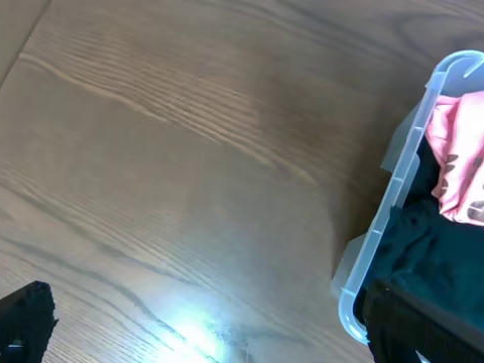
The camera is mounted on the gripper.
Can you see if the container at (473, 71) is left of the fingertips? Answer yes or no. no
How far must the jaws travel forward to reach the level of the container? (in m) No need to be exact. around 0.26 meters
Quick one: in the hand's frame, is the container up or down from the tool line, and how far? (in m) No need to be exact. 0.03 meters up
